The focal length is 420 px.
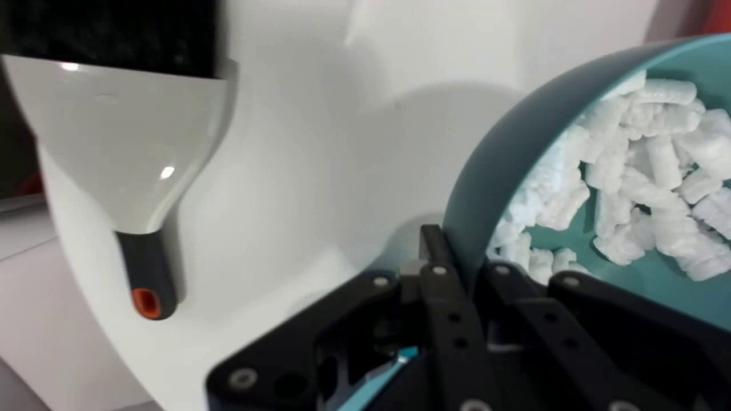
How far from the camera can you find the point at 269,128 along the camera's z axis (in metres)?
0.310

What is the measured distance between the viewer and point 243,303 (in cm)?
38.5

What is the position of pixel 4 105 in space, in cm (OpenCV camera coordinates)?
(-89.9, -25.3, 103.7)

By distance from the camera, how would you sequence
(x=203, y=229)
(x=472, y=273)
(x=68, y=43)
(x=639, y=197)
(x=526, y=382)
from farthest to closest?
(x=203, y=229), (x=68, y=43), (x=639, y=197), (x=472, y=273), (x=526, y=382)

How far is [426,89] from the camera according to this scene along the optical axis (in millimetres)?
294

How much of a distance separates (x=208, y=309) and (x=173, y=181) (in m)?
0.142

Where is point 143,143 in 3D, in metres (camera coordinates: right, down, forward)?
(-0.157, -0.045, 0.292)

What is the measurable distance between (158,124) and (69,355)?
2.550 ft

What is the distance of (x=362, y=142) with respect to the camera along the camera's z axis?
1.026 feet

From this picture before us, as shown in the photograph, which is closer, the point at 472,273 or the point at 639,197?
the point at 472,273

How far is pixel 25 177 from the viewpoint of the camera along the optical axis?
1.110m

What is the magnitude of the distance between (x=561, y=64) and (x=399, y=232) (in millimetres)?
170

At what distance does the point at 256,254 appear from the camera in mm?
360

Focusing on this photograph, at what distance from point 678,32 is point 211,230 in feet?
1.210

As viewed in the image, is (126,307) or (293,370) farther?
(126,307)

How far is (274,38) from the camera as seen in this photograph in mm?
282

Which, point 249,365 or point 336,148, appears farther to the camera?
point 336,148

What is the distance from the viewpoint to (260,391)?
8.2cm

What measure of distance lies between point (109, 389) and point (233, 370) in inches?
38.93

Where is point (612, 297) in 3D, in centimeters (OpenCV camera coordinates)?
(6.5, 2.4, 11.3)

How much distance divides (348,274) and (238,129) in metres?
0.151

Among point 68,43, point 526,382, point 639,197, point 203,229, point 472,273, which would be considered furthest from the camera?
point 203,229

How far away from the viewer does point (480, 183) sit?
14.2cm
